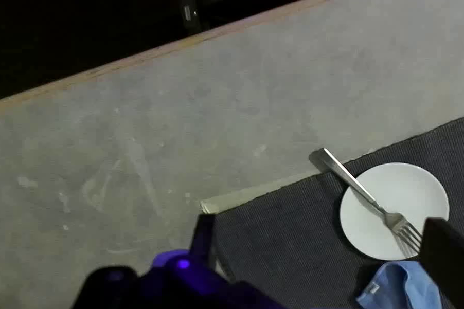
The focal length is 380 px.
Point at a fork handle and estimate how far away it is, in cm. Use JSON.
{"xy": [328, 158], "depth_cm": 51.7}
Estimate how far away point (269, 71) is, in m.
0.508
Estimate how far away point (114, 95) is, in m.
0.550
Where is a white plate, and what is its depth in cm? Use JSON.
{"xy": [408, 192], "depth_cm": 51.0}
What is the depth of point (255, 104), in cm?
52.2
